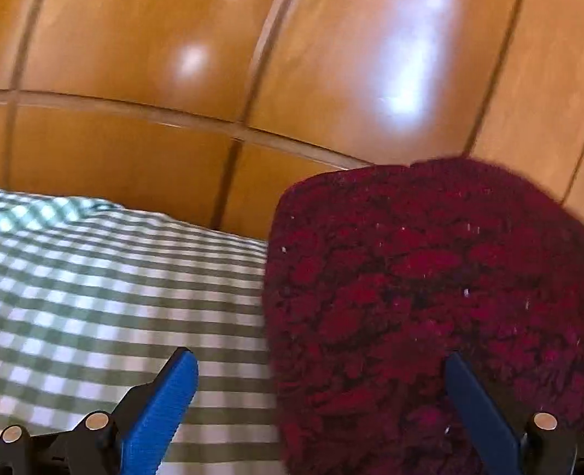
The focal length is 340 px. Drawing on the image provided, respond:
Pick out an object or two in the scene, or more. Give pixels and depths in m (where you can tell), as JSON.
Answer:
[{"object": "red garment", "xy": [459, 291]}, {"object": "checked bedcover", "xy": [48, 291], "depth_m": 0.236}]

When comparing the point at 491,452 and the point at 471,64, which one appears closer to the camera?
the point at 491,452

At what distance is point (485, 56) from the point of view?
471 millimetres

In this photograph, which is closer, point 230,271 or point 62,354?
point 62,354

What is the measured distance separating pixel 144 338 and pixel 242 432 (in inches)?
4.17

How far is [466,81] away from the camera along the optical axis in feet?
1.604

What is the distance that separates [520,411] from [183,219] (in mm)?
497

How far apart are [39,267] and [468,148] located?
26.26 inches

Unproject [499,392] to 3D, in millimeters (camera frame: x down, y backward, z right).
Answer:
(44, -75, 59)

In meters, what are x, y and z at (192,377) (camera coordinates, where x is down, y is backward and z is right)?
(0.049, -0.110, -0.036)

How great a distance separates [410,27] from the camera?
43.4cm

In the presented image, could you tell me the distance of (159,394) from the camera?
0.280 ft

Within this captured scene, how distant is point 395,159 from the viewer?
53.2 cm

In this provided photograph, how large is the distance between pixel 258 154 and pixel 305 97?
10.9 centimetres

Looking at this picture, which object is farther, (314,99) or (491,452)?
(314,99)

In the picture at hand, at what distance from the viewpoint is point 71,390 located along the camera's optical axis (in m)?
0.165

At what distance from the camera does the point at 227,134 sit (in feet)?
1.525

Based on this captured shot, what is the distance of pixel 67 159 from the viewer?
0.419 meters
